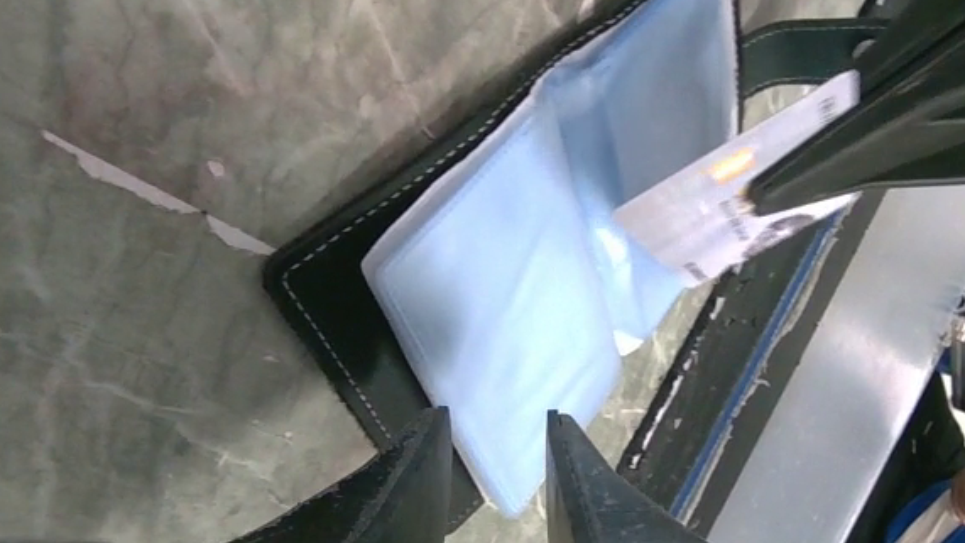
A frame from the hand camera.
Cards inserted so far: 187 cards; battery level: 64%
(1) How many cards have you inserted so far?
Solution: 187 cards
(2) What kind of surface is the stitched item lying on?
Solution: It is lying on a greyish-green, marble-patterned surface with some chipped marks.
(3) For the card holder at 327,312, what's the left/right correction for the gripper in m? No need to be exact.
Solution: left: 0.03
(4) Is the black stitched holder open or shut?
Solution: The black stitched holder is open.
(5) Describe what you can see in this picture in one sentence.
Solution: A dark gripper holds a whitish printed card at a black wallet-like holder with white stitching and pale inner sleeves, while another pair of dark gripper fingers shows at the bottom edge.
